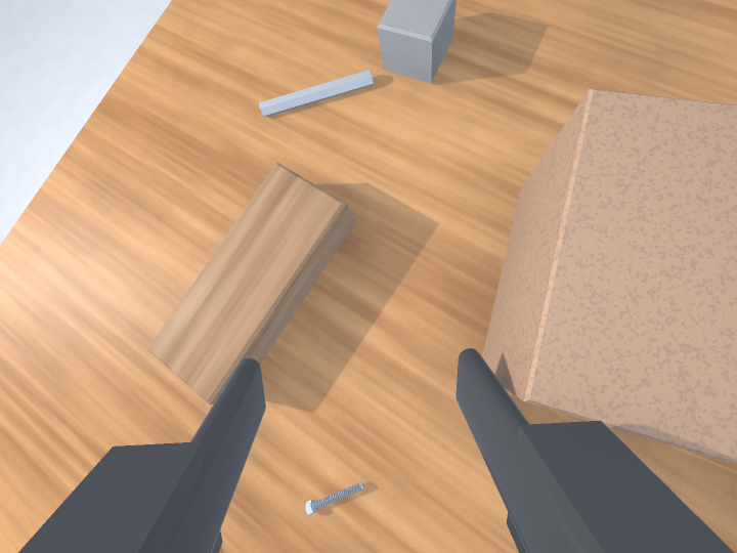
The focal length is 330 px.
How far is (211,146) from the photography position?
0.181 m

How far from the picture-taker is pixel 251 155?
176mm

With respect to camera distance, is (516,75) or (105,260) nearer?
(516,75)

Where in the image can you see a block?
[253,282]

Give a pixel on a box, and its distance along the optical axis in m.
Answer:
(627, 273), 0.076 m

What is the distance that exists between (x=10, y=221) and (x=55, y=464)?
4.702ft

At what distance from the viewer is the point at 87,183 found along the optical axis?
0.191 metres

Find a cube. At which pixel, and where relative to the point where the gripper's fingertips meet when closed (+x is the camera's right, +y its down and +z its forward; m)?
(416, 36), offset (0.023, -0.137, 0.037)

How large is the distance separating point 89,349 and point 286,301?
4.70 inches

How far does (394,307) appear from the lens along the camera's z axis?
0.492 feet

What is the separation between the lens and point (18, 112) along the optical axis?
46.65 inches

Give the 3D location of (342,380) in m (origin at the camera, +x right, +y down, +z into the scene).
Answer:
(-0.012, 0.047, 0.148)

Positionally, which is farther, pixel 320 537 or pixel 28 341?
pixel 28 341

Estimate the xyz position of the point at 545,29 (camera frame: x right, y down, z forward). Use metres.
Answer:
(0.086, -0.120, 0.160)

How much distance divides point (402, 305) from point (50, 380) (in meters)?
0.189

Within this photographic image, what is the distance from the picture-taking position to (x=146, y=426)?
0.526 feet

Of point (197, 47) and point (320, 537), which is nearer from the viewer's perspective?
point (320, 537)

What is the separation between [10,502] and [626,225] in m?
0.286

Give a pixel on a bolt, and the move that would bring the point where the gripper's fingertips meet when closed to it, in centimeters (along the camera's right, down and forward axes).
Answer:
(332, 498), offset (-1.3, 5.9, 3.3)

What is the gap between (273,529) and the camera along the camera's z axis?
0.468ft

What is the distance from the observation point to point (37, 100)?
1.179m
